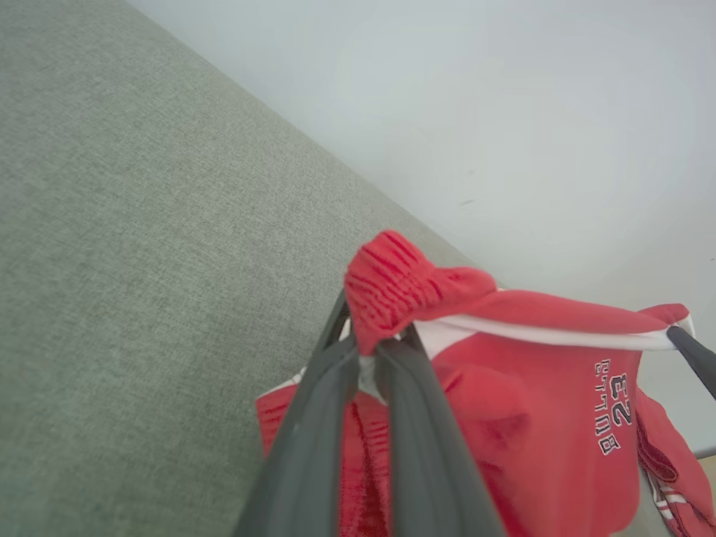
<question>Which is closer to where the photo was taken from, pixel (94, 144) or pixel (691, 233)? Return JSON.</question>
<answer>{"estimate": "pixel (94, 144)"}</answer>
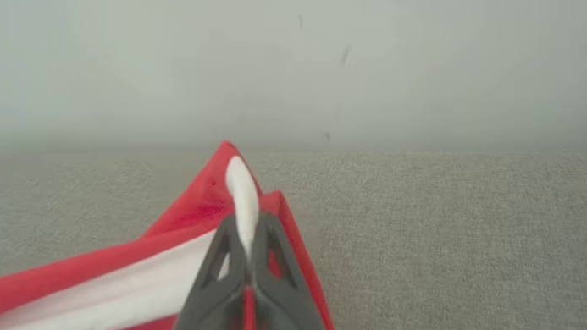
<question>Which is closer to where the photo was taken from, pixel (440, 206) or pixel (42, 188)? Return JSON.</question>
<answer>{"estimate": "pixel (440, 206)"}</answer>
